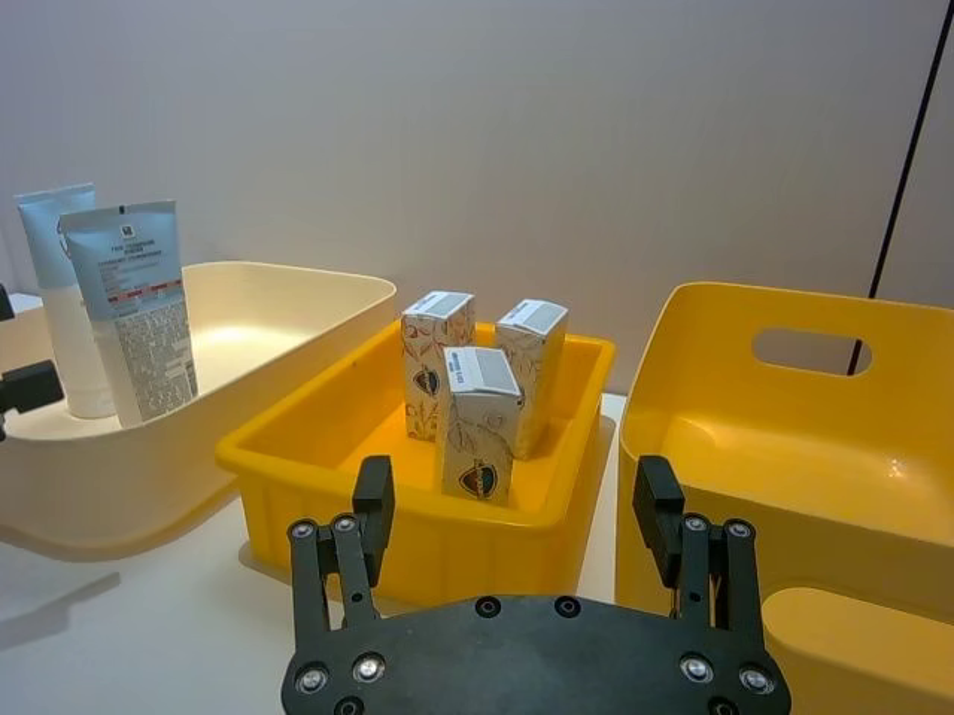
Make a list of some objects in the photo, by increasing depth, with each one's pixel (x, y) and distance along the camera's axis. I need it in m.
small patterned box: [479, 414]; 0.287 m
cream plastic bin: [72, 486]; 0.299 m
blue white squeeze tube: [125, 258]; 0.357 m
yellow plastic tray: [301, 456]; 0.360 m
small patterned box: [531, 334]; 0.378 m
small patterned box: [438, 321]; 0.397 m
yellow plastic tray: [845, 484]; 0.404 m
blue white squeeze tube: [88, 393]; 0.457 m

